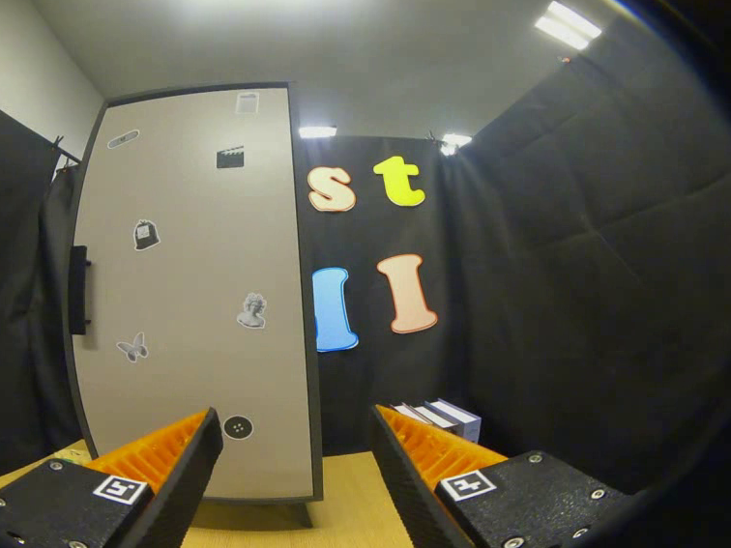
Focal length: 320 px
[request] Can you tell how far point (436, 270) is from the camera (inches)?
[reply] 45.2 inches
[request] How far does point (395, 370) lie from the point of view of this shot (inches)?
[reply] 43.6 inches
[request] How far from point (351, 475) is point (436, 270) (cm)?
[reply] 83.3 centimetres
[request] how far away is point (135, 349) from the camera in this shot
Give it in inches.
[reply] 13.3 inches
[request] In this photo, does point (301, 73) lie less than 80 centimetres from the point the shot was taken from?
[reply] Nope
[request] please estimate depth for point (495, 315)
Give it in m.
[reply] 0.911 metres
